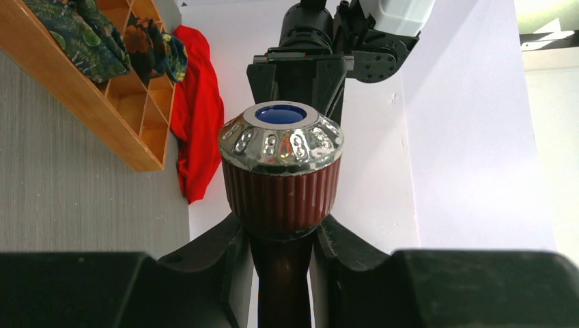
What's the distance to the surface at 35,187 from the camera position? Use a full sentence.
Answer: Relative to the camera, the surface at 35,187 sits at a depth of 28.9 cm.
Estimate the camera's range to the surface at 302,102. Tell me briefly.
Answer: The depth at the surface at 302,102 is 21.1 cm.
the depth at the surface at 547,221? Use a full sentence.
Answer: The distance between the camera and the surface at 547,221 comes out to 77.0 cm.
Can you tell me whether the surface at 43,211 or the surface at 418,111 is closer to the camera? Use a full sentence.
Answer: Weighing the surface at 43,211 against the surface at 418,111 for camera distance, the nearer is the surface at 43,211.
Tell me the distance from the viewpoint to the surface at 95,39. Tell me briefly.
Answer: The surface at 95,39 is at a depth of 28.7 cm.
